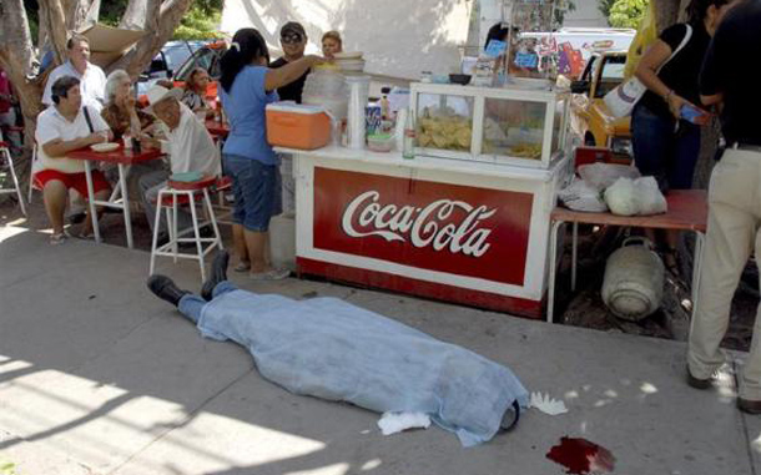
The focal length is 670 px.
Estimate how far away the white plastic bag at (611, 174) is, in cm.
425.4
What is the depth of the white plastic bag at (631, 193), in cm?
370.5
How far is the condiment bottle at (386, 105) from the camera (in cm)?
474.2
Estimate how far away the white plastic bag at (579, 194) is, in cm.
388.1
